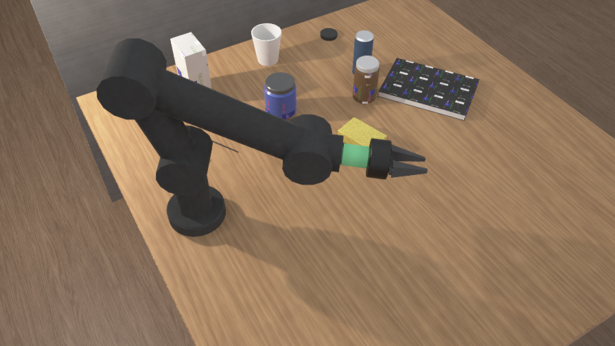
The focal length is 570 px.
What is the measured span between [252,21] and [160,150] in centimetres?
96.5

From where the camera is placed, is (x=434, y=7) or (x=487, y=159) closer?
(x=487, y=159)

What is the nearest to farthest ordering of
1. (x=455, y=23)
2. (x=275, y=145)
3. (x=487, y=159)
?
(x=275, y=145) < (x=487, y=159) < (x=455, y=23)

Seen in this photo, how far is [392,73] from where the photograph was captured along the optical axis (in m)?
1.65

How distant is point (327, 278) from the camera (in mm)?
1219

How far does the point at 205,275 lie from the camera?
4.009 feet

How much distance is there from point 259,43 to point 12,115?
4.752 ft

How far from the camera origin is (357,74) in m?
1.52

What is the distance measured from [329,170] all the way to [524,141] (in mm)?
636

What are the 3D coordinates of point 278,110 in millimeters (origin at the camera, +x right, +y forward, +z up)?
(-78, 1518, 166)

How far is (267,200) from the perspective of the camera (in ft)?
4.46

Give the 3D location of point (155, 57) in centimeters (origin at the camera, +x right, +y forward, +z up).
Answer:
(-27.6, 103.0, 21.0)

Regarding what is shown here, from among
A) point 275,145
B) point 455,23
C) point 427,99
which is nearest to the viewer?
point 275,145

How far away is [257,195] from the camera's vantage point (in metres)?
1.37

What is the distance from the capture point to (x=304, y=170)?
1156 mm

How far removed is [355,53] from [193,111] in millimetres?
703

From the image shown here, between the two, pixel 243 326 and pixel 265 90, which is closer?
pixel 243 326

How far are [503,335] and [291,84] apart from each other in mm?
791

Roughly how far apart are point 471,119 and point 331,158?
1.906ft

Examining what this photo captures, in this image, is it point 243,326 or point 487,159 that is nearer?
point 243,326

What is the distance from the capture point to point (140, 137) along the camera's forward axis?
1501 millimetres

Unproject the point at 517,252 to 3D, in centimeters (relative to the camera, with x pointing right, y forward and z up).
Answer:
(46.9, 126.4, -17.8)

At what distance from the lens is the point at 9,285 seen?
192.9cm
